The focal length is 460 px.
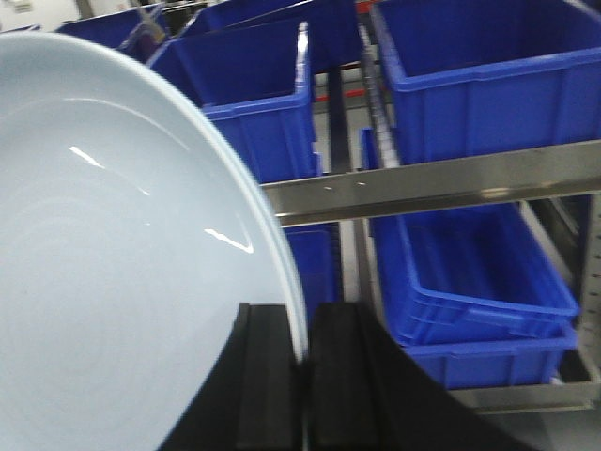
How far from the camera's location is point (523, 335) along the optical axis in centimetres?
99.5

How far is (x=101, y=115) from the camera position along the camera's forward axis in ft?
0.447

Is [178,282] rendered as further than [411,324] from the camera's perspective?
No

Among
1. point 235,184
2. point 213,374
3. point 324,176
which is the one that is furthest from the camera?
point 324,176

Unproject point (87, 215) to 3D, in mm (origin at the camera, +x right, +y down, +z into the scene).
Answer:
(-65, 2, 143)

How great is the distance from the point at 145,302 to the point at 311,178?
2.299ft

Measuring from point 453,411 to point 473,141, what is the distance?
704mm

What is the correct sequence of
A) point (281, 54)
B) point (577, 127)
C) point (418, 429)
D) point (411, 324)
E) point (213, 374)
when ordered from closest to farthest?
point (418, 429) → point (213, 374) → point (577, 127) → point (411, 324) → point (281, 54)

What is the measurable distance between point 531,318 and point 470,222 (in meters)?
0.236

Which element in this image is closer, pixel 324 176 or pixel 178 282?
pixel 178 282

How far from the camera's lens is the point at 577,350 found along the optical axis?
112.5 centimetres

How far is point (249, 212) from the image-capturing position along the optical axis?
0.136 metres

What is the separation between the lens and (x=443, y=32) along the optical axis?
115.8 cm

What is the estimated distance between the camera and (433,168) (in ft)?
2.429

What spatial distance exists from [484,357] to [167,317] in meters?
1.011

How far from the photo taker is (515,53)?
1.064 m

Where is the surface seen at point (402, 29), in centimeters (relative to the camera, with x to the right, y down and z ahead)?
(25.0, -44.2, 114.3)

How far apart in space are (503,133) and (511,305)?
0.301 meters

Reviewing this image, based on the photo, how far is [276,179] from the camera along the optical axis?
84.7cm

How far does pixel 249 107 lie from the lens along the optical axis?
74.5 centimetres

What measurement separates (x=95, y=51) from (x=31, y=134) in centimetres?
3.5

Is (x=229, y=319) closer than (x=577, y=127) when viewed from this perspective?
Yes

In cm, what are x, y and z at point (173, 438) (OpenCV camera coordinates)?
(-1.9, 3.5, 7.1)
